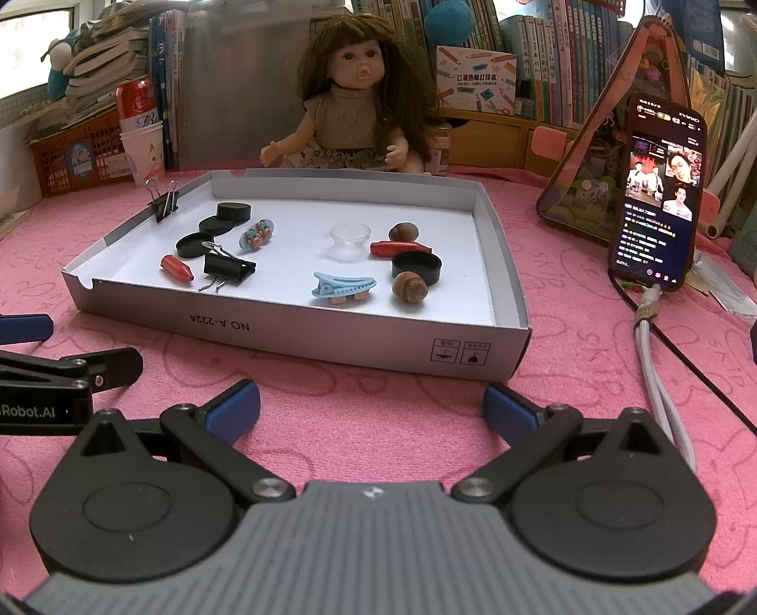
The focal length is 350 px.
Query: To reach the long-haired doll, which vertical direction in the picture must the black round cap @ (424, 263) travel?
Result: Up.
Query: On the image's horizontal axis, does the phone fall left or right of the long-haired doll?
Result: Right.
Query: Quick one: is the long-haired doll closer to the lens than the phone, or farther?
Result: Farther.
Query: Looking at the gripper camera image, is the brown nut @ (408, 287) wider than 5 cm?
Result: No.
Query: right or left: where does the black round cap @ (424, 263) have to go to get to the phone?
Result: Right.
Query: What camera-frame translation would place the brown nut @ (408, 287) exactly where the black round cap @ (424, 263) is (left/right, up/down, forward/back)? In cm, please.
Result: Right: 1.4 cm, then up: 1.7 cm, then forward: 2.7 cm.
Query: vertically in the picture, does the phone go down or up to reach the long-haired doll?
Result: Up.
